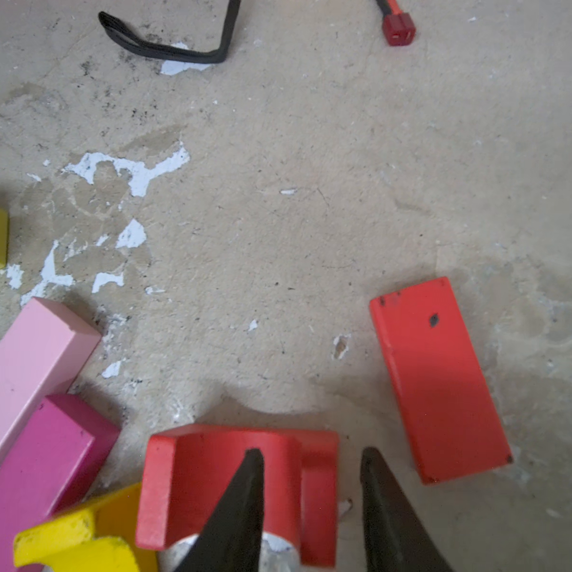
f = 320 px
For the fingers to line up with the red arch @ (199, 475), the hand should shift 0.03 meters left.
